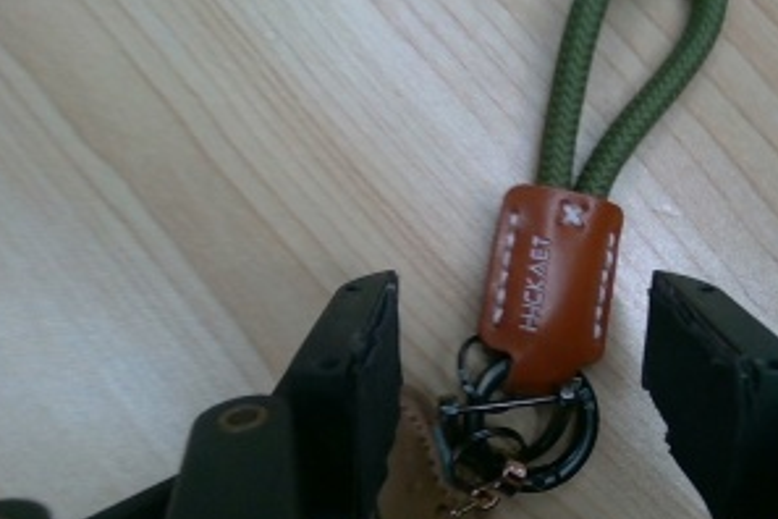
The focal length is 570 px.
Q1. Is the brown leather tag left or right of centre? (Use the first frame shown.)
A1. Right

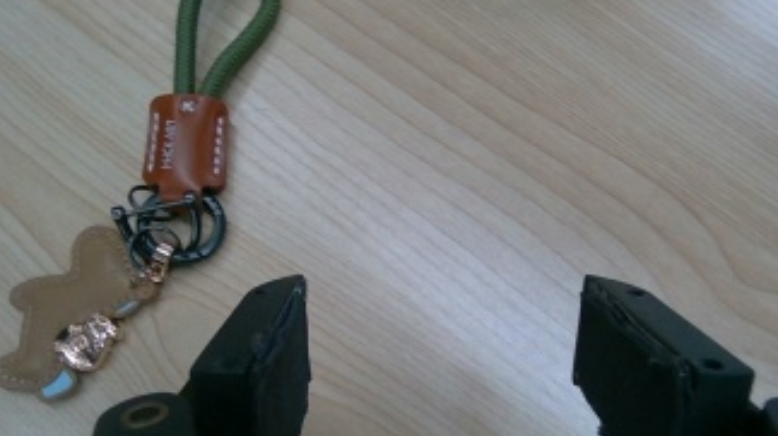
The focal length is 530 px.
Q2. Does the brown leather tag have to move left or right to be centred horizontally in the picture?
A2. Right

